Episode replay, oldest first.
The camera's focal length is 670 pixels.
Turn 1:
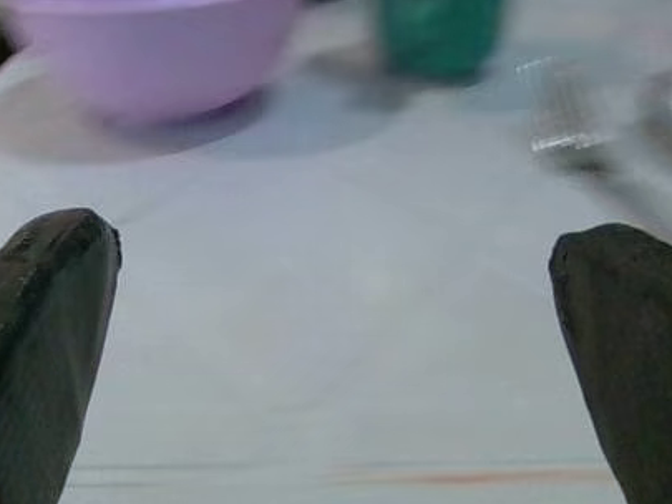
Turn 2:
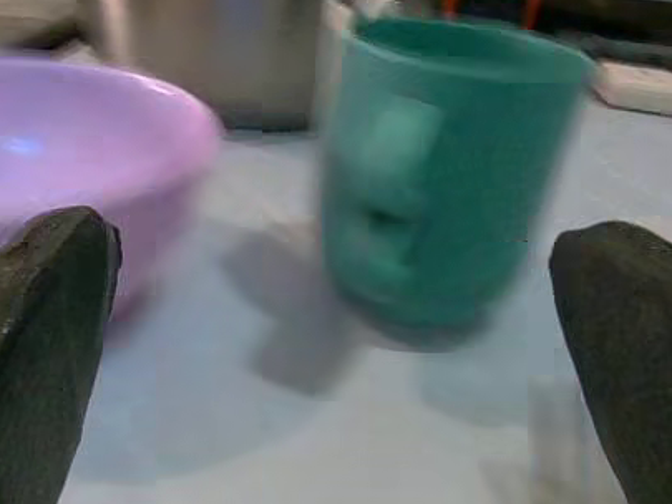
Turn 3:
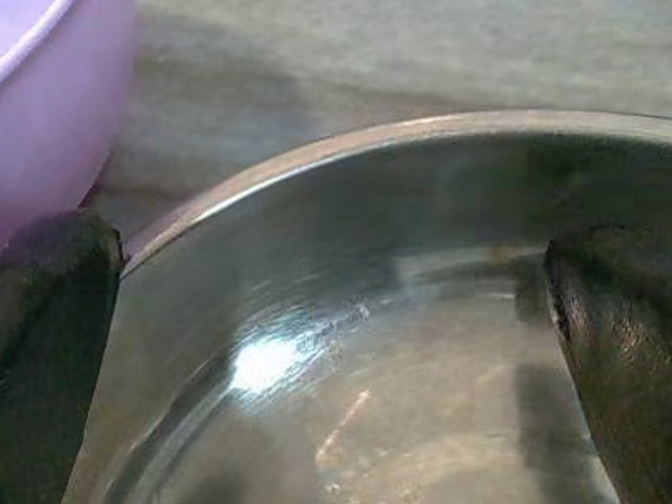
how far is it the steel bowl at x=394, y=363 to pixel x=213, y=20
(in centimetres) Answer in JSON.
{"result_cm": 11.7}
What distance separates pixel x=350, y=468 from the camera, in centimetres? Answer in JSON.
{"result_cm": 11.0}
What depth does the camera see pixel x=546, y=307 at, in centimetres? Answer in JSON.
{"result_cm": 11.6}
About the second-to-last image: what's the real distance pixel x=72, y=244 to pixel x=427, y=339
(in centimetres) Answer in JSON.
{"result_cm": 16.9}
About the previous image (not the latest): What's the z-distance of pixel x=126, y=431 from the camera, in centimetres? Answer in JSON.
{"result_cm": 17.9}
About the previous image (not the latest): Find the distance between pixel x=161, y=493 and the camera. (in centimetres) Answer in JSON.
{"result_cm": 16.4}
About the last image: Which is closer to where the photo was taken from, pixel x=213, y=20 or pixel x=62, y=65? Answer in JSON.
{"result": "pixel x=62, y=65"}
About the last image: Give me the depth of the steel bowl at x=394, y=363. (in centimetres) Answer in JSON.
{"result_cm": 11.6}
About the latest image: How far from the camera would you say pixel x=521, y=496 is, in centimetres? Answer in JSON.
{"result_cm": 10.5}
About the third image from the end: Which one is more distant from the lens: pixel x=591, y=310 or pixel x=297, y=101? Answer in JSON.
{"result": "pixel x=297, y=101"}
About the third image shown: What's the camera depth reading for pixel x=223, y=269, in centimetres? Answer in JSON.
{"result_cm": 11.4}
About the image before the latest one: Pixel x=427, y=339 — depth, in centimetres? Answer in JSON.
{"result_cm": 23.4}
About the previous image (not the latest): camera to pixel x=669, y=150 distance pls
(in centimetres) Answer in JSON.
{"result_cm": 45.8}
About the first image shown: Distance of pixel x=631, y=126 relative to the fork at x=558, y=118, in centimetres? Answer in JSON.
{"result_cm": 4.3}
